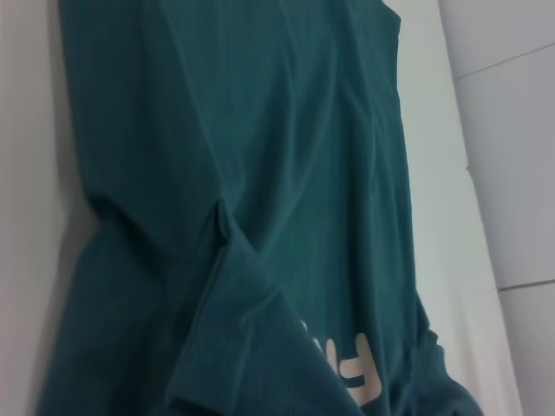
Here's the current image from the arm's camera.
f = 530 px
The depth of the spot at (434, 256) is 0.623m.
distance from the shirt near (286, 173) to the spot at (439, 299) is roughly 0.330m
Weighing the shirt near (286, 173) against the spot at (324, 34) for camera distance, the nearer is the shirt near (286, 173).
